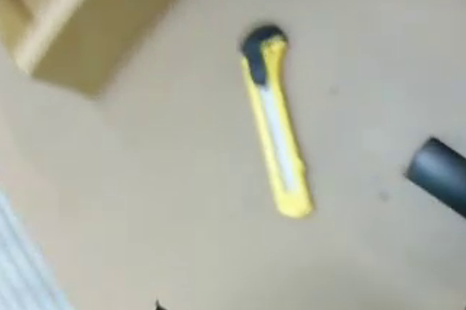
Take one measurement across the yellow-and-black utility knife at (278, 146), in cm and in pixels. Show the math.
Real size ≈ 14.1 cm
Edge pixels: (261, 27), (289, 215)
Size in the image = √((289 - 261)² + (215 - 27)²) = 190 px
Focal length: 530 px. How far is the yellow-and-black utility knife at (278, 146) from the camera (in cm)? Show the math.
Depth = focal length · real size / size in the image = 530 · 14.1 / 190 = 39.3 cm
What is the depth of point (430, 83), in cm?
34.8
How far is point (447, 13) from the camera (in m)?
0.349
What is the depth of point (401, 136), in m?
0.352
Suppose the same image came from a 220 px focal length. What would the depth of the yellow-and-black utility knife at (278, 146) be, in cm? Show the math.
Depth = focal length · real size / size in the image = 220 · 14.1 / 190 = 16.3 cm
